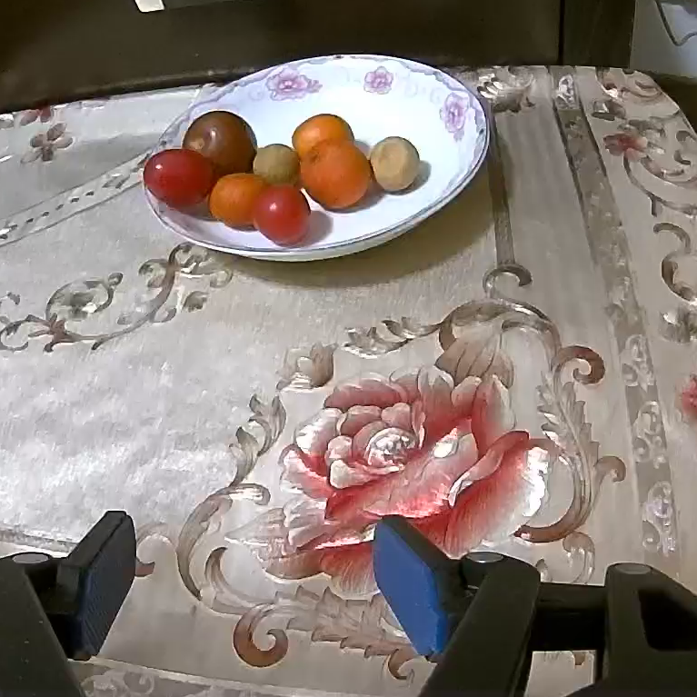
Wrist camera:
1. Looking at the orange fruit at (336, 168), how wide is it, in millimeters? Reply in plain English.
Looks like 34mm.
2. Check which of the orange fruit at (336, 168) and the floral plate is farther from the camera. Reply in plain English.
The floral plate.
